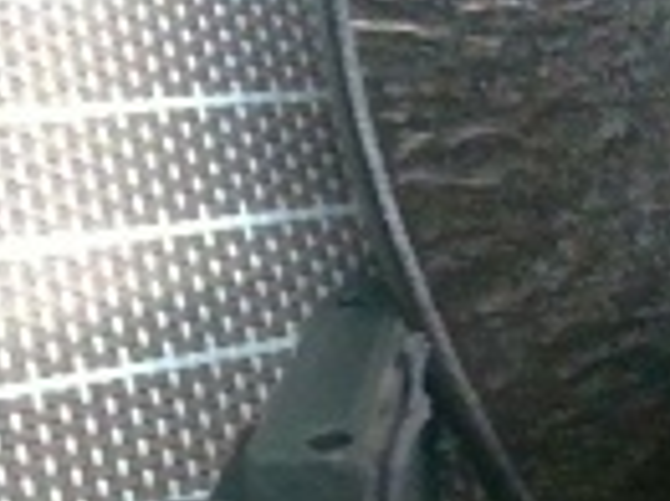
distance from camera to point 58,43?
Point 58,43 sits about 0.111 m away.

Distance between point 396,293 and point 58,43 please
About 0.049 m, straight-line.

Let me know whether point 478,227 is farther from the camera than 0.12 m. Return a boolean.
false

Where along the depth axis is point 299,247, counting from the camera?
That's 0.111 m.

